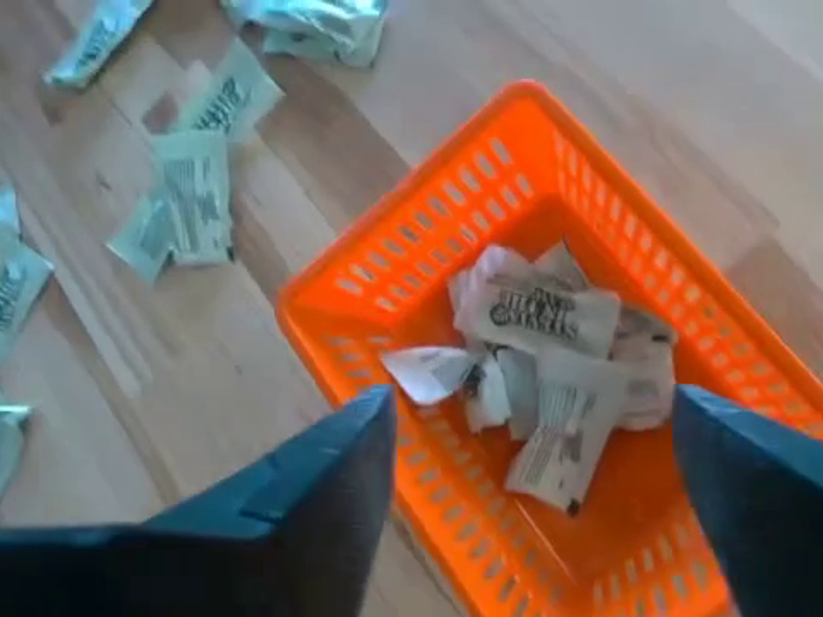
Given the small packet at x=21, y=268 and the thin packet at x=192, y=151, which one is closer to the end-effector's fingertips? The thin packet
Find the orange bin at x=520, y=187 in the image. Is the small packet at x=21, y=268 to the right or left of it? Left
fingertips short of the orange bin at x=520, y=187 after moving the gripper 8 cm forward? Yes
